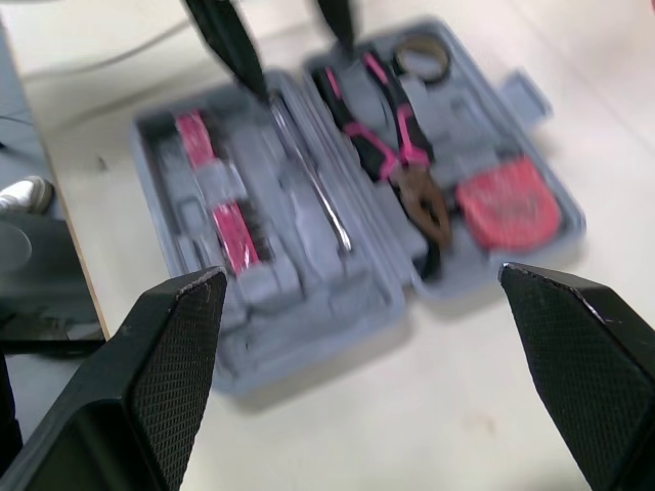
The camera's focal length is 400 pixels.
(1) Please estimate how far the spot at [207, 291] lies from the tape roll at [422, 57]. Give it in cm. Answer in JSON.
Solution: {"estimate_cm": 28.6}
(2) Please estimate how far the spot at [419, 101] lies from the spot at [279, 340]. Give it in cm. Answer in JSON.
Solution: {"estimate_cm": 19.5}
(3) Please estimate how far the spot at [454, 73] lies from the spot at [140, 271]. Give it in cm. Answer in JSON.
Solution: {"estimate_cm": 26.7}
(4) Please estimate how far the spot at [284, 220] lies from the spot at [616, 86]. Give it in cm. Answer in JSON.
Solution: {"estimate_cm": 28.0}
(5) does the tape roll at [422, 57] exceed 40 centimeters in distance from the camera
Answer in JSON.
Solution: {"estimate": false}
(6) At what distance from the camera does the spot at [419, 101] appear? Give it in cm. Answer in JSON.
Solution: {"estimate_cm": 28.9}
